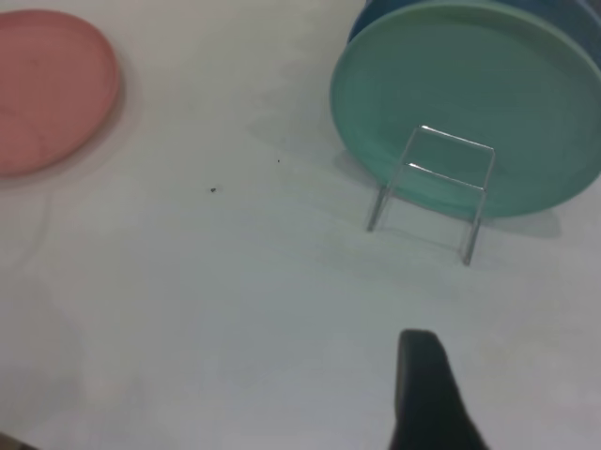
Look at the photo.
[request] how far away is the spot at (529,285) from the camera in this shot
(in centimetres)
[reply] 47.2cm
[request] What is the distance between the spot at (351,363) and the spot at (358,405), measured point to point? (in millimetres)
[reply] 32mm
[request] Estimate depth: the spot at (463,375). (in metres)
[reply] 0.437m
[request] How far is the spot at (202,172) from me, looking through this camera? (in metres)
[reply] 0.530m
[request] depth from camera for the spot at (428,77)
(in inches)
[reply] 16.5in
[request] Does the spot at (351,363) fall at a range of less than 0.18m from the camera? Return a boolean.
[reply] false
